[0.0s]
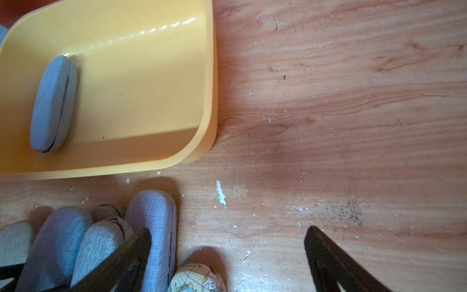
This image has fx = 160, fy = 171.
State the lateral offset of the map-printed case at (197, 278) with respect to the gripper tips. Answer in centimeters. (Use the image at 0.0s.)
Looks like 3.2 centimeters left.
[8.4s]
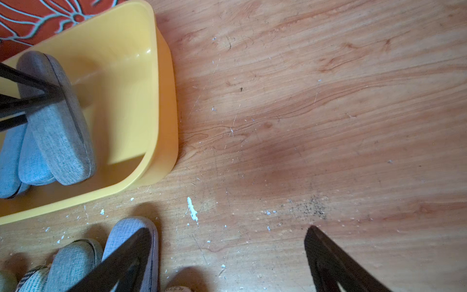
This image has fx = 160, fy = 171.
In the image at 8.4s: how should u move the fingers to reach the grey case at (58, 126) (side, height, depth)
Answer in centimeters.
22.5 centimeters left, 1.1 centimeters up and 13.5 centimeters forward to get there.
